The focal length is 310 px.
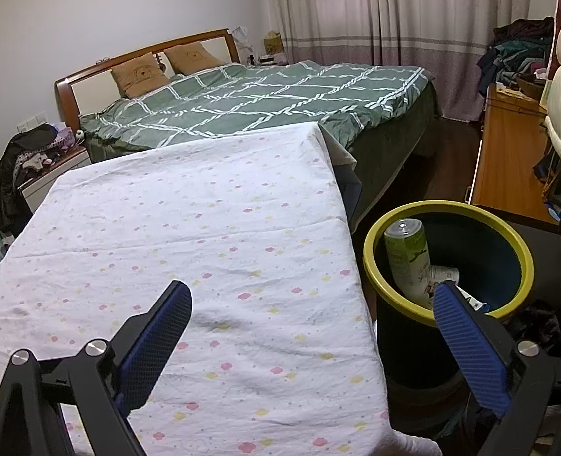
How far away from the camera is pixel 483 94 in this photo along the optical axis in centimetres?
168.3

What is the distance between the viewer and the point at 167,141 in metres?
1.268

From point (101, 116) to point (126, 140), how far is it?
31.68 inches

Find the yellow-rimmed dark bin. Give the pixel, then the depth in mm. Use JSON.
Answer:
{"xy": [521, 246], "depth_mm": 320}

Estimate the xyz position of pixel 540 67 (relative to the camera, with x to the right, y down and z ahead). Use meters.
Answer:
(1.611, -0.977, 1.186)

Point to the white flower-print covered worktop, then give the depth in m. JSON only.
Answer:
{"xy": [195, 224], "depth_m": 0.400}

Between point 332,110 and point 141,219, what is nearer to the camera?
point 141,219

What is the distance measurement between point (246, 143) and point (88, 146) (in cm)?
190.3

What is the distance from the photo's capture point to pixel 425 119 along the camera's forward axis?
5.688 feet

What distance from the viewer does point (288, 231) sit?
0.358m

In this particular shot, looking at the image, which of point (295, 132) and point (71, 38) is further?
point (71, 38)

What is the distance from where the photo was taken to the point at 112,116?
1.896 meters

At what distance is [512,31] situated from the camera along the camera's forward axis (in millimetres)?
1455

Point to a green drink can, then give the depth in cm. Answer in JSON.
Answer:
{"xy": [408, 258], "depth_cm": 39.6}

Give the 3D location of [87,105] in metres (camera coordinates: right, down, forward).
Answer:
(-1.568, -0.919, 1.949)

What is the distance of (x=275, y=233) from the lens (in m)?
0.358

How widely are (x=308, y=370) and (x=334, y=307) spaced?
65 mm

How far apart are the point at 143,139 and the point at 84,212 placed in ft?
3.409

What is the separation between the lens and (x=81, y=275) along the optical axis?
34.6 centimetres

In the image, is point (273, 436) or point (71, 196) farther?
point (71, 196)
